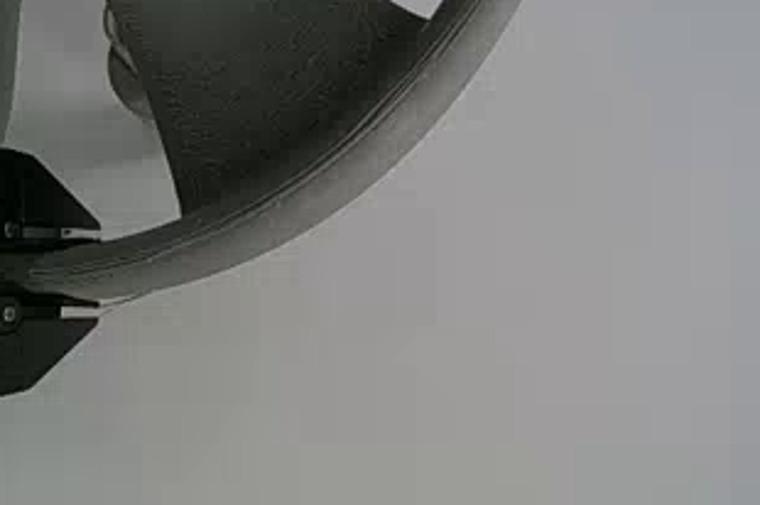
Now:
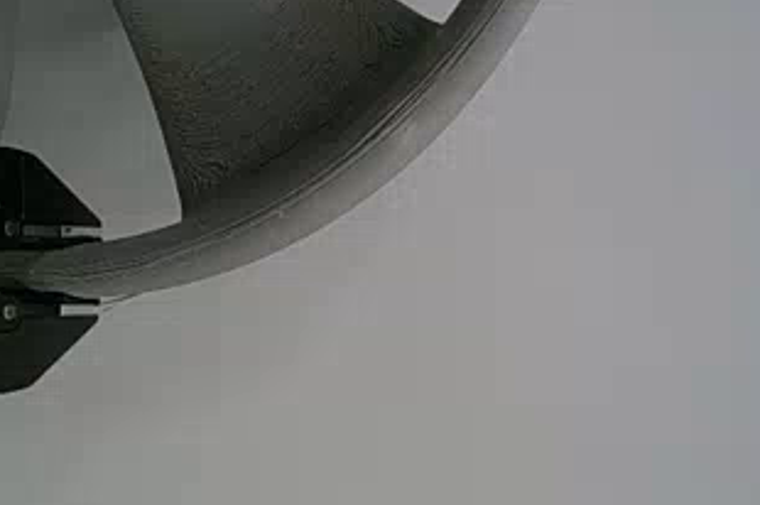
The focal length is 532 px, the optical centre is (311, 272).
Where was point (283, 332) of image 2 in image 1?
[264, 389]
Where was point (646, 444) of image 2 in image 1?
[484, 450]
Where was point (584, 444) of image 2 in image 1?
[449, 452]
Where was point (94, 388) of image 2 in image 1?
[135, 432]
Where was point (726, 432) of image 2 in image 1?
[528, 440]
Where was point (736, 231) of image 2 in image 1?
[525, 322]
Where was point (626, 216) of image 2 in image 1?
[465, 314]
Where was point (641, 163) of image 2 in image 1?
[472, 283]
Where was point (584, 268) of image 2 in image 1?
[444, 345]
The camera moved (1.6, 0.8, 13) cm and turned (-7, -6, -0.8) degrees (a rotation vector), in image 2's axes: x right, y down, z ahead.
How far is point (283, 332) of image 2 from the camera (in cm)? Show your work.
Same point in image 1: (264, 389)
Lens distortion: small
Without the rotation = (264, 389) rotated by (7, 6, 0.8) degrees = (319, 322)
Parallax in x = 319 - 283 = 36 px
Pixels from centre = 319 - 311 = 8 px
Depth = (focal length · move right - pixels from centre · move ahead) / parallax = (532 · 1.6 - 8 · 13) / 36 = (851.2 - 104) / 36 = 747.2 / 36 = 20.8 cm
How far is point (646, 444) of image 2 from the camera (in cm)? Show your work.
Same point in image 1: (484, 450)
Lens distortion: small
Without the rotation = (484, 450) rotated by (7, 6, 0.8) degrees = (539, 388)
Parallax in x = 539 - 646 = -107 px
Pixels from centre = 539 - 311 = 228 px
Depth = (focal length · move right - pixels from centre · move ahead) / parallax = (532 · 1.6 - 228 · 13) / (-107) = (851.2 - 2964) / (-107) = -2112.8 / (-107) = 19.7 cm
